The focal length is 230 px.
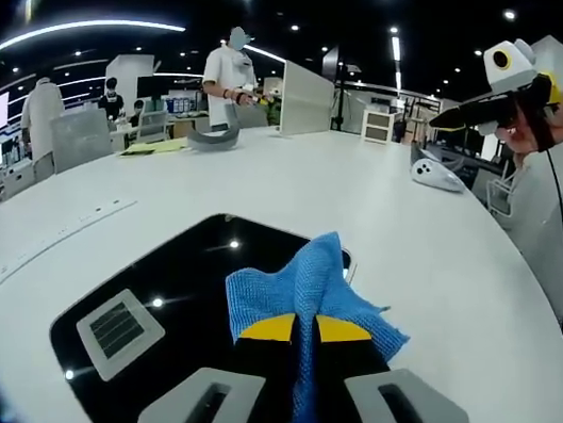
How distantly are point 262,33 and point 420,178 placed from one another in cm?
509.8

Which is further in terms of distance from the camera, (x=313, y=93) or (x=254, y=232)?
(x=313, y=93)

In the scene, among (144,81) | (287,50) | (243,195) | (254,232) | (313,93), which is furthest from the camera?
(287,50)

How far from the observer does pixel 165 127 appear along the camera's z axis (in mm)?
2650

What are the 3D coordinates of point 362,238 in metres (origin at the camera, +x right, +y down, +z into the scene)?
(0.085, 0.028, 0.224)

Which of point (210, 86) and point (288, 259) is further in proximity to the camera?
point (210, 86)

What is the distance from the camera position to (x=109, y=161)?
0.56 meters

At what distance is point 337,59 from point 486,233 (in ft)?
5.96

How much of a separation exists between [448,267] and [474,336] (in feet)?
0.29

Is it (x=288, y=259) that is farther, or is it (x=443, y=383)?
(x=288, y=259)

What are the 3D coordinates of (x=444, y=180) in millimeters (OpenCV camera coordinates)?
(379, -76, 423)

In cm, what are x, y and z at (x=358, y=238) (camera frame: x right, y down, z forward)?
(8.0, 2.8, 22.4)

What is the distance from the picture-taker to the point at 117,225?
221 millimetres

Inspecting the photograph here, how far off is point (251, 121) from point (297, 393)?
1.62 m

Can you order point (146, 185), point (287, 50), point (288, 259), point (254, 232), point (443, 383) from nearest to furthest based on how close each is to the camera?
point (443, 383) < point (288, 259) < point (254, 232) < point (146, 185) < point (287, 50)

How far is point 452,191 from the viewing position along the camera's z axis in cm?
43.0

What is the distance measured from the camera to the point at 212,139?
602mm

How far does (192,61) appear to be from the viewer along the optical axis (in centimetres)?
494.1

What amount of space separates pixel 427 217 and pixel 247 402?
1.073ft

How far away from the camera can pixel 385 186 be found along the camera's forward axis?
39.4 centimetres

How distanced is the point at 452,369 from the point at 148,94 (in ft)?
14.01

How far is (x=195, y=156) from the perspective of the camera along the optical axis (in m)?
0.56

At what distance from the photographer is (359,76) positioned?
520.3cm
